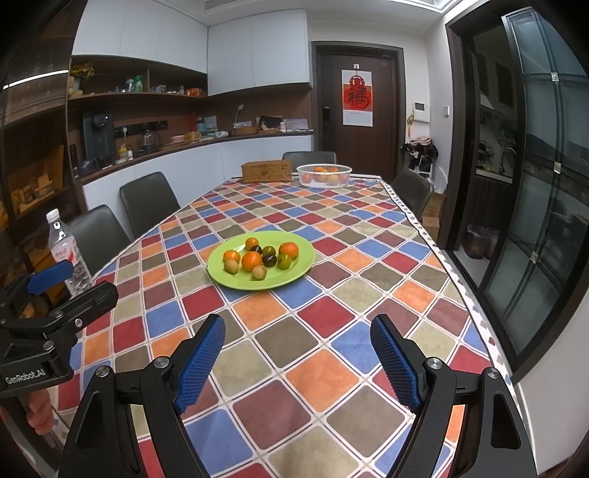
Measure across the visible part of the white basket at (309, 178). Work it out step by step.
True size ≈ 23.3 cm
Opposite edges: (298, 175), (349, 176)
Size in the image = √((349 − 298)² + (176 − 175)²) = 51 px
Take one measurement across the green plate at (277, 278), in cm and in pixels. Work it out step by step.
True size ≈ 21.9 cm
Opposite edges: (207, 265), (315, 255)
Size in the image = √((315 − 207)² + (265 − 255)²) = 108 px
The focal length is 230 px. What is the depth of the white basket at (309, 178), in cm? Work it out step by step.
Distance from the camera = focal length × true size ÷ size in the image = 230 × 23.3 ÷ 51 = 105.1 cm
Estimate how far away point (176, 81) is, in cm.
149.4
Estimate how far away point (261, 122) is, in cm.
204.7
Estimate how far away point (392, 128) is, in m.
2.107
